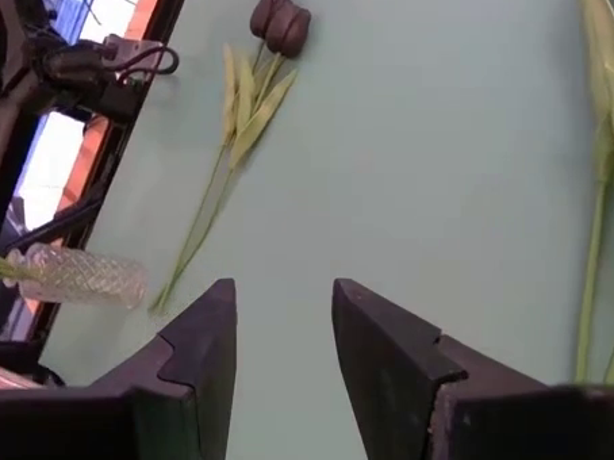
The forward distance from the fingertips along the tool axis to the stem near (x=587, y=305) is 8.9 centimetres.
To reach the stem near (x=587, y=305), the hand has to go right.
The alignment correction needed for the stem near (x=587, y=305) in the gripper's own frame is 15.3 centimetres to the right and 5.6 centimetres down.
